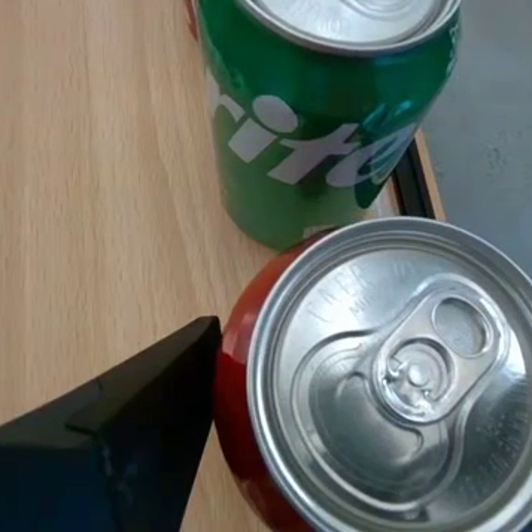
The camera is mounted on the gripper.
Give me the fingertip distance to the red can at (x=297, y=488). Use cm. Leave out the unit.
4.3
